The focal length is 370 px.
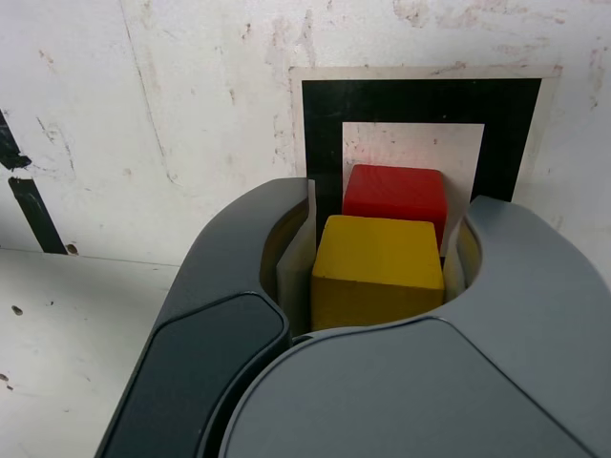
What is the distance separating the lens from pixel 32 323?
30.5cm

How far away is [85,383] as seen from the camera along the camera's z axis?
0.337 metres

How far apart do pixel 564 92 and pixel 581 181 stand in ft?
0.137

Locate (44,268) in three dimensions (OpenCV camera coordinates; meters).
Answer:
(-0.186, 0.028, 0.266)

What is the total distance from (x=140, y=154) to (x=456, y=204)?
0.544ft

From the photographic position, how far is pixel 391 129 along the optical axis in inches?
6.59

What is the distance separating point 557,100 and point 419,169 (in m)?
0.059

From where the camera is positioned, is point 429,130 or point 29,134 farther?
point 29,134

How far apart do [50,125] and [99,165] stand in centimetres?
3.2

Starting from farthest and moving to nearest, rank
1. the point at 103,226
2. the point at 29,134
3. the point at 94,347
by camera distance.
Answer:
the point at 94,347 → the point at 103,226 → the point at 29,134

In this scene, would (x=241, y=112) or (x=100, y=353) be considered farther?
(x=100, y=353)

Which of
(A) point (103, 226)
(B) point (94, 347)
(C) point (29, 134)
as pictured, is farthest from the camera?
(B) point (94, 347)

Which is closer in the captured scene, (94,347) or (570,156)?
(570,156)

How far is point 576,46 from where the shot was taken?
13.8 cm

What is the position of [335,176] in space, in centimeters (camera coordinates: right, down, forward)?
(1.6, -2.7, 18.5)

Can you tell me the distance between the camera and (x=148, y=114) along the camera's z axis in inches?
7.39

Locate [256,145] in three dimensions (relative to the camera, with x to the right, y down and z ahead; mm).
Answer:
(-23, -42, 185)

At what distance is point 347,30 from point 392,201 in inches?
2.85

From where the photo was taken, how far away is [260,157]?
18.8 cm

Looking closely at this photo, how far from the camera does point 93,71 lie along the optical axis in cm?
18.1

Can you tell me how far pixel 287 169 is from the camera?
18.8cm

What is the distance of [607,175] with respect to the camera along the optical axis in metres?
0.158

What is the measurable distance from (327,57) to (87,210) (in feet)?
0.566
